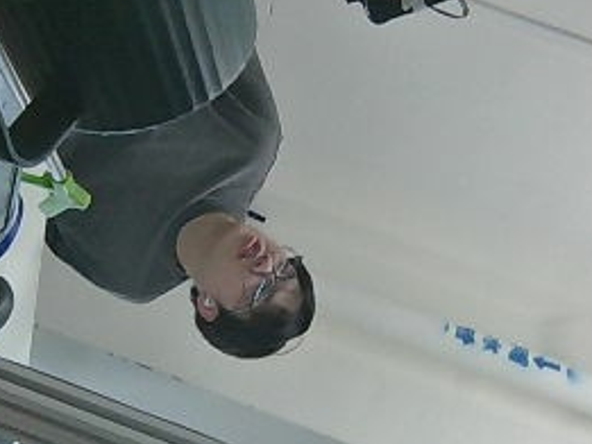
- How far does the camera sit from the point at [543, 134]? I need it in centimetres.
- 279.8 centimetres
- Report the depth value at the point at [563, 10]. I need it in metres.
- 2.597 metres
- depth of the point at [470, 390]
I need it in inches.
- 116.5 inches
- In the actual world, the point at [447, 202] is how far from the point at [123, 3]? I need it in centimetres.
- 273.6 centimetres
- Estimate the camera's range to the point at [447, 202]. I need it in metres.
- 2.964 metres
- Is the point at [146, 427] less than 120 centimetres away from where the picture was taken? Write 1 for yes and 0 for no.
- 1
